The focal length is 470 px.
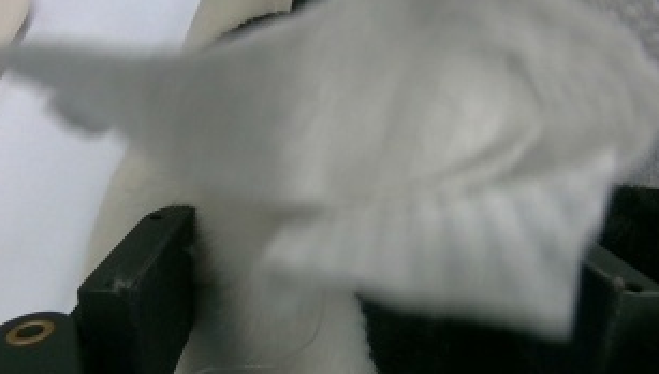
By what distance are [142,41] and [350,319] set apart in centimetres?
24.7

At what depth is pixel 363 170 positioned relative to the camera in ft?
0.264

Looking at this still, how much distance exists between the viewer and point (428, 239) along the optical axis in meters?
0.077

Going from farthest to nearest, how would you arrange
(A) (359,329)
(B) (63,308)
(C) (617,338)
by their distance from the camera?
(B) (63,308) > (A) (359,329) > (C) (617,338)

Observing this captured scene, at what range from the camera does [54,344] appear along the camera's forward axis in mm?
61

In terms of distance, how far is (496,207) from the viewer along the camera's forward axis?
77 mm

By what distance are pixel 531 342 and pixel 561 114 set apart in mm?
40

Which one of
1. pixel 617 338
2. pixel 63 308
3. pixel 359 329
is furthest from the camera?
pixel 63 308

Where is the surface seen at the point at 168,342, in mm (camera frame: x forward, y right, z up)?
(81, -29, -28)

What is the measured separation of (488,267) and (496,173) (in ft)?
0.051

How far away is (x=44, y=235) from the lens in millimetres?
213

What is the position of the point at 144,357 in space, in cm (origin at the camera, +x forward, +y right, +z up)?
(7.0, -2.9, -2.7)

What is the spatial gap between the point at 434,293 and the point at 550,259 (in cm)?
2.0

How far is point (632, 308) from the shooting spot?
0.226 feet

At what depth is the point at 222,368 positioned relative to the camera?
9.8 centimetres

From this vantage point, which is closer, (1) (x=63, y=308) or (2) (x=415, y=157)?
(2) (x=415, y=157)

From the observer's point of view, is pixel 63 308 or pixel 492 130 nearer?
pixel 492 130

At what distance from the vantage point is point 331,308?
91 millimetres

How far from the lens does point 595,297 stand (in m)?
0.074

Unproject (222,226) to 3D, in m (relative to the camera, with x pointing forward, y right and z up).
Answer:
(0.097, -0.023, -0.008)

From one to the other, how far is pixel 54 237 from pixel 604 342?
22.3cm

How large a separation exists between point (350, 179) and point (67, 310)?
0.579 feet

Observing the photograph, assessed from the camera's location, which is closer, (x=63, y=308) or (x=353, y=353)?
(x=353, y=353)
